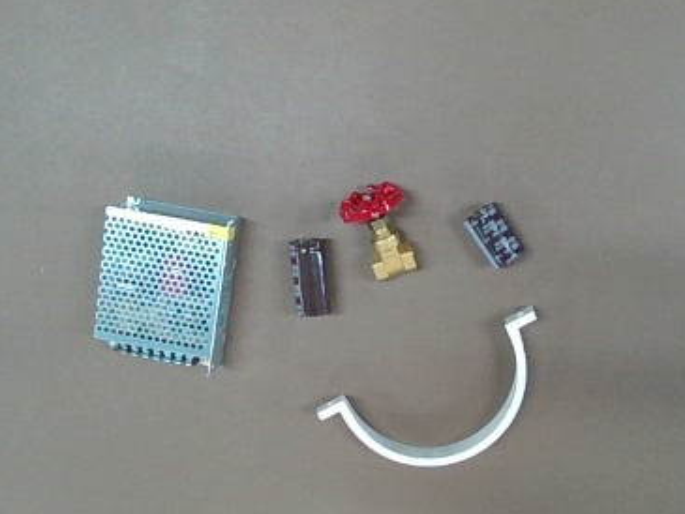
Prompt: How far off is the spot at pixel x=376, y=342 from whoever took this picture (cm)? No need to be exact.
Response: 62

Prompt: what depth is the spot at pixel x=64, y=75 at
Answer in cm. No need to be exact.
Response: 63

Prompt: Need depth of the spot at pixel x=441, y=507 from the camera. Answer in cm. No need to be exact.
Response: 63

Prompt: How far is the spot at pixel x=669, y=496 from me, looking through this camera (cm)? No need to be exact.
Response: 60

